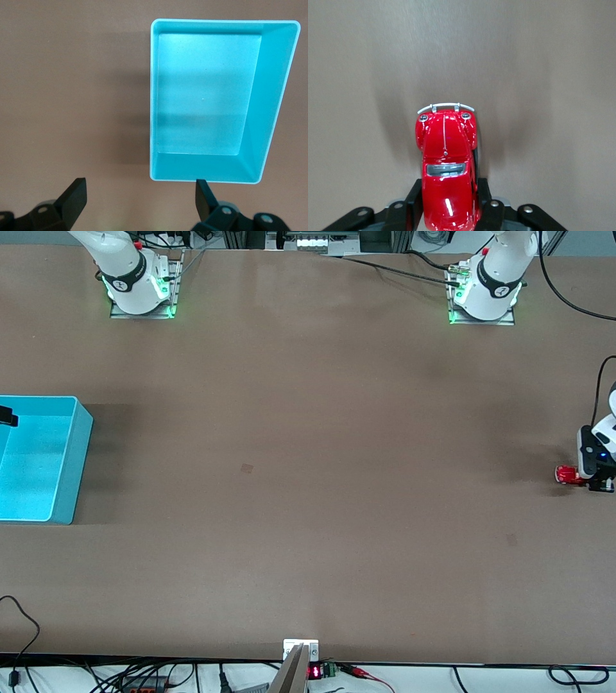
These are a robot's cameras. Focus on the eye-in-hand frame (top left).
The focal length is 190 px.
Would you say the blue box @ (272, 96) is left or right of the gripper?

Right

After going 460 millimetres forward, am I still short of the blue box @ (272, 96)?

Nope

